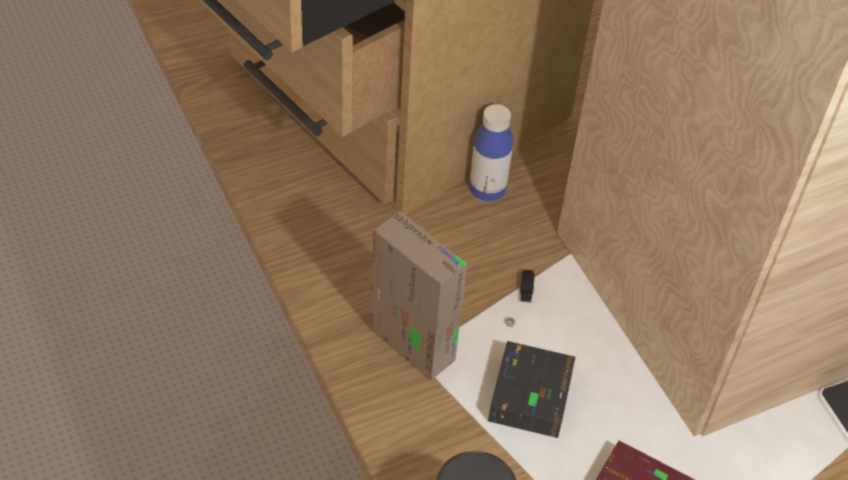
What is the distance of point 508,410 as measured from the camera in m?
1.28

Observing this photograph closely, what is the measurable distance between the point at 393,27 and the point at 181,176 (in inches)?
58.21

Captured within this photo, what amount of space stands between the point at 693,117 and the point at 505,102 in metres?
0.38

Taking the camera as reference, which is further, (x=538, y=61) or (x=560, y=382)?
(x=538, y=61)

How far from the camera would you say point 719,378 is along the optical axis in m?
1.23

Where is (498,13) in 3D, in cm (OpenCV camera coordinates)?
(7.8, -23.7, 134.6)

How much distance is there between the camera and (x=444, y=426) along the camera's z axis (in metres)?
1.31

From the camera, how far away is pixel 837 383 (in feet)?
4.43

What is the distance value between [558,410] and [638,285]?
0.510 ft

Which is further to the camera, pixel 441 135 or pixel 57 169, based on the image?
pixel 57 169

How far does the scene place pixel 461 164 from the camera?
4.908 feet

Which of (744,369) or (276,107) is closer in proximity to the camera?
(744,369)

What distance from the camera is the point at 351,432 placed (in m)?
1.30

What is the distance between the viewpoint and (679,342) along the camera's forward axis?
50.31 inches

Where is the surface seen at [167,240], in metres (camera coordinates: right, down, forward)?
(-0.514, 0.001, 2.571)

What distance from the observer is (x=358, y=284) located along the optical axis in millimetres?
1418

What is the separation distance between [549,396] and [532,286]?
0.516ft

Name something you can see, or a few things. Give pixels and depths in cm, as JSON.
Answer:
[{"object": "box", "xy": [532, 389], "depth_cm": 130.2}, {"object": "USB stick", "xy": [527, 285], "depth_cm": 141.3}]
